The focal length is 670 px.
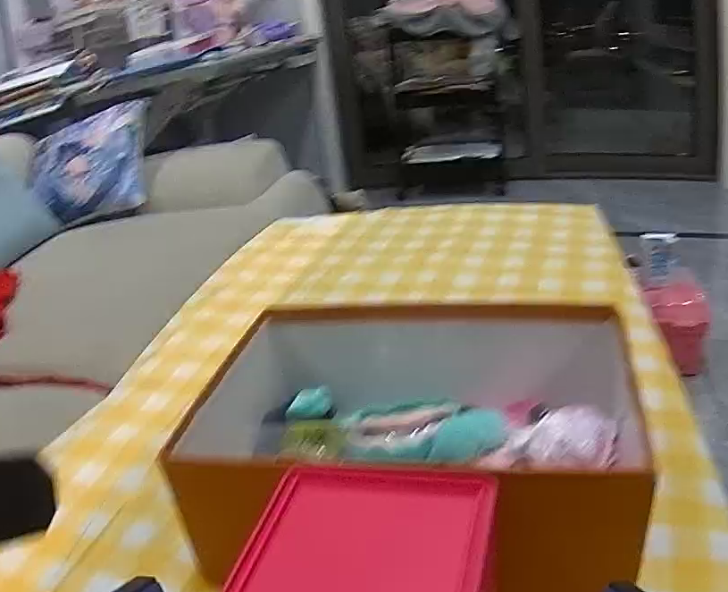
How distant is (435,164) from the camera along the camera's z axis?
8.645 feet

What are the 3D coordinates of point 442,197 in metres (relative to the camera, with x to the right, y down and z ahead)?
(0.304, -0.394, 2.616)

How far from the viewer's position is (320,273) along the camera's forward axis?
91.7 cm

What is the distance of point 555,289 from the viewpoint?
0.78m

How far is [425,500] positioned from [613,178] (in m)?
2.66

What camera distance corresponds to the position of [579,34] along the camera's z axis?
2.55 meters

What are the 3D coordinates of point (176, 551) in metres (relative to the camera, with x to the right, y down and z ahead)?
(-0.140, 0.182, 0.452)

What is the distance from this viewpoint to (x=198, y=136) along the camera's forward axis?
260.9 cm

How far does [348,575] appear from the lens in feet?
0.90

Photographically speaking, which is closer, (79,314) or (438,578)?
(438,578)

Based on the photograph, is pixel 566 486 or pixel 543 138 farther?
pixel 543 138

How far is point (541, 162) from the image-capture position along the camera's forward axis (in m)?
2.73

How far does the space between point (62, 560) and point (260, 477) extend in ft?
0.74

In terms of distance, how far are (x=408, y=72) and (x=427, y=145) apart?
338 millimetres

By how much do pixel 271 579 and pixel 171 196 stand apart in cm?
130.2

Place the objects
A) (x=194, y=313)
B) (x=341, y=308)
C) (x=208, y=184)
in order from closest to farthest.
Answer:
(x=341, y=308), (x=194, y=313), (x=208, y=184)

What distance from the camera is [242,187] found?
4.814ft
